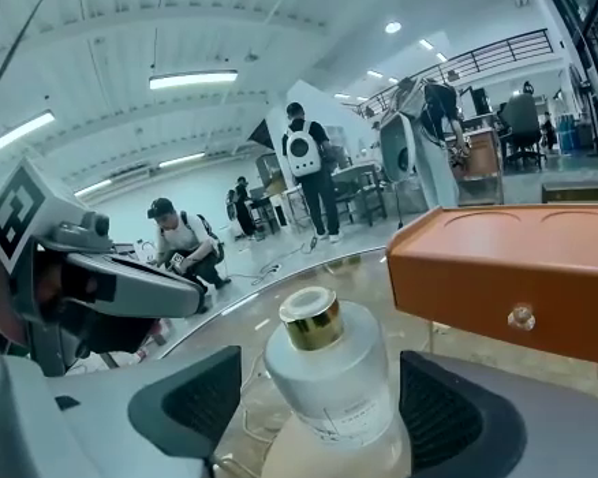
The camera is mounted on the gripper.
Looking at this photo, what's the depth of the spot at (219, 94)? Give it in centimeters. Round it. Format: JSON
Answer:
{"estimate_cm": 334}
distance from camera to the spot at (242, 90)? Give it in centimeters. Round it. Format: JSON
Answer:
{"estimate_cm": 343}
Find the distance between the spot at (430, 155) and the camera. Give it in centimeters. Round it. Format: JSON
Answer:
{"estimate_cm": 120}
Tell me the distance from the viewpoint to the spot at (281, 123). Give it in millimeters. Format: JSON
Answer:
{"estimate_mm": 3840}
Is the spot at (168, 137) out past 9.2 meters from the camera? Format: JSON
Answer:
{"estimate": false}
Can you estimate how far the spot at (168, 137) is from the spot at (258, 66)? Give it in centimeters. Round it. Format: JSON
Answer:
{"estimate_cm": 271}
